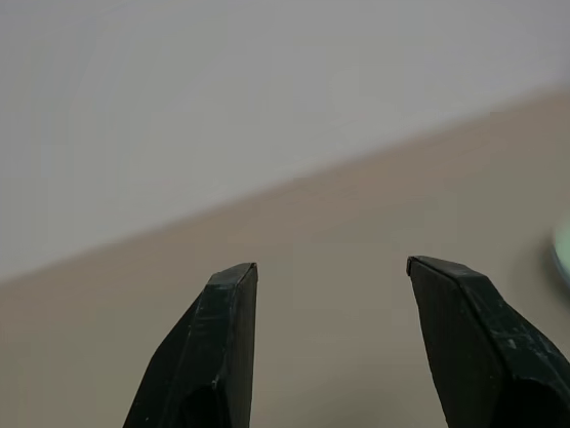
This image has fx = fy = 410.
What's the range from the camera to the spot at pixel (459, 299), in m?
0.073 meters.
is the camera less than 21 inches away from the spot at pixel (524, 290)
Yes.
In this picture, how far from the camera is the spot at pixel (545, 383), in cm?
5.8 centimeters.
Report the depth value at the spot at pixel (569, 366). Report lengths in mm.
61 millimeters.
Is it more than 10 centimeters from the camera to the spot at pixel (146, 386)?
No.
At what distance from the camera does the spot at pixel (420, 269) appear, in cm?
9.6 centimeters.
